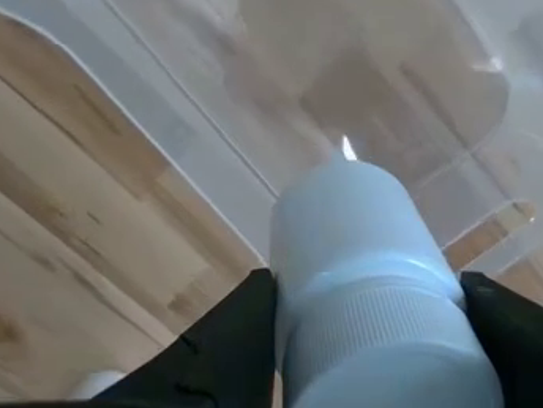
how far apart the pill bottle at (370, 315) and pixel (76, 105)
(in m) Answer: Around 0.205 metres.
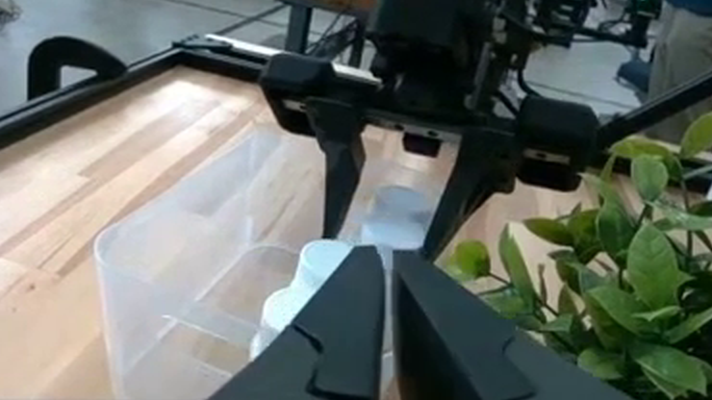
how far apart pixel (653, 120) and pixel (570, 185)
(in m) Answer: Around 0.424 metres.
